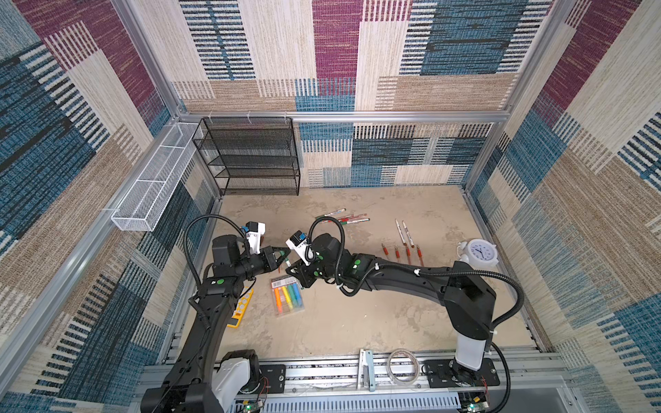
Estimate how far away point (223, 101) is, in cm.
92.2
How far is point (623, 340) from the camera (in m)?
0.605
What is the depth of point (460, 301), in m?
0.456
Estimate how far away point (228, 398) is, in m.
0.532
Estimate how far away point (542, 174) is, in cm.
81.8
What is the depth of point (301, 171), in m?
1.165
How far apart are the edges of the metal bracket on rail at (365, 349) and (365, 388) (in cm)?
9.7
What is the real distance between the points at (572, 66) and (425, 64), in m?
0.385
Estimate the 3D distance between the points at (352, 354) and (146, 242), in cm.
71.6
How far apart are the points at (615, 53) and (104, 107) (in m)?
1.227
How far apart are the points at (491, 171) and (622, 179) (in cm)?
49.9
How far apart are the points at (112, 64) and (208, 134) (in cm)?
33.0
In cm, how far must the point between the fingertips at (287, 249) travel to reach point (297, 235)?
11.2
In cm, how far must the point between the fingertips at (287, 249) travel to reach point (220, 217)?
21.5
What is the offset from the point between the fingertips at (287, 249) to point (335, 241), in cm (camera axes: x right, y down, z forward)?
14.5, -4.2, -16.2
